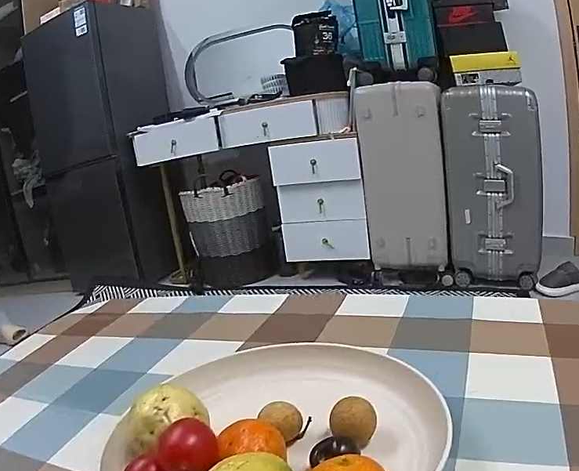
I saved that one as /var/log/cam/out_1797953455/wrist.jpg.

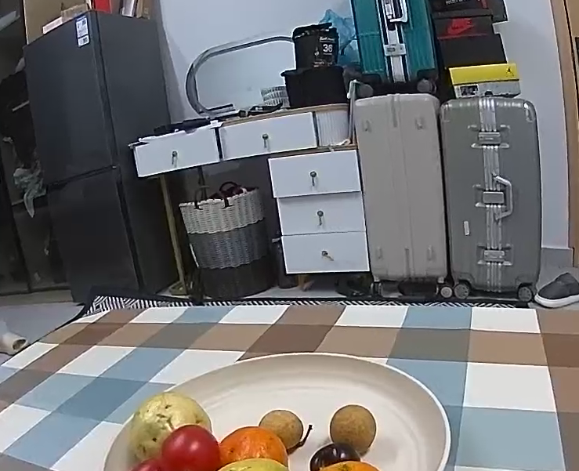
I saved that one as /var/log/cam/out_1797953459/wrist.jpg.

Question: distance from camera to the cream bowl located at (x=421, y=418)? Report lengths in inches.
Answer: 10.3 inches

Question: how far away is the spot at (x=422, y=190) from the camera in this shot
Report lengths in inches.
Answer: 66.9 inches

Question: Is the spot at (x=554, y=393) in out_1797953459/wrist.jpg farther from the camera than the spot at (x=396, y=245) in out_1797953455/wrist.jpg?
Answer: No

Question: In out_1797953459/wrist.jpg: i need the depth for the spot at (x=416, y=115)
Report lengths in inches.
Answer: 64.7 inches

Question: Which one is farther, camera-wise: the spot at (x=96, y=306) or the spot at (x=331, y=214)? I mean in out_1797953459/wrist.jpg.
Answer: The spot at (x=96, y=306)

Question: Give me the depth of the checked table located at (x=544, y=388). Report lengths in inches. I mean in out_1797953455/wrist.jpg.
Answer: 11.1 inches

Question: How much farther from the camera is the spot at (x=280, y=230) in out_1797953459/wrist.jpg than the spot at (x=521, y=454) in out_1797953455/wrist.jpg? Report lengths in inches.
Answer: 74.6 inches

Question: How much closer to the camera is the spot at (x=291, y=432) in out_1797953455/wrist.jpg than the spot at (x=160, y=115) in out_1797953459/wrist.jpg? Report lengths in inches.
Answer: 83.1 inches

